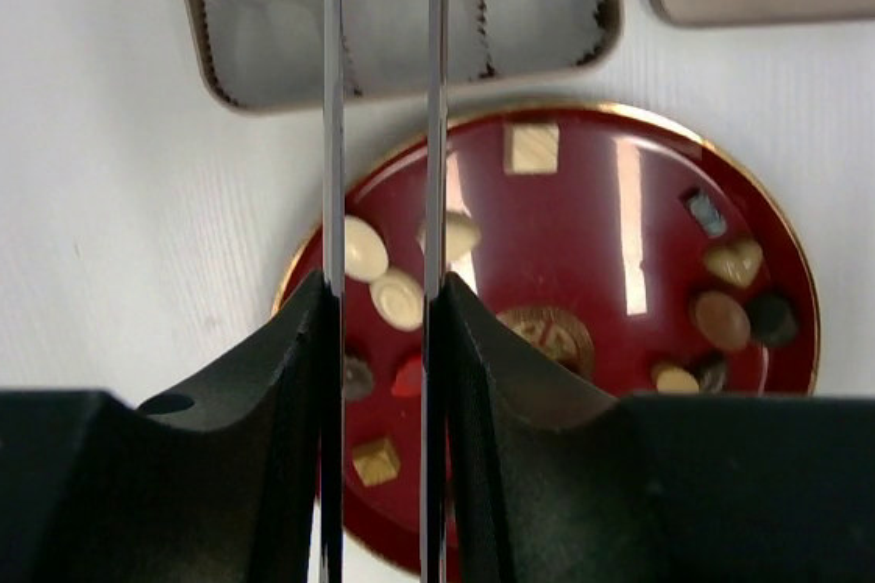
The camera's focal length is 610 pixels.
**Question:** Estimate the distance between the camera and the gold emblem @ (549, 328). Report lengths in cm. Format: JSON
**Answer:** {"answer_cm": 35.0}

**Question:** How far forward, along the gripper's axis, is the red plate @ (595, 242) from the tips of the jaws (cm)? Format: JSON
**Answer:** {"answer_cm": 12.1}

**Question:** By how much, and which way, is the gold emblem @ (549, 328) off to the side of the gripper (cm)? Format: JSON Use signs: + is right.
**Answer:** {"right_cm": 9.1}

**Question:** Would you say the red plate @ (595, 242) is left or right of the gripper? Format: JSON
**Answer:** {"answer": "right"}

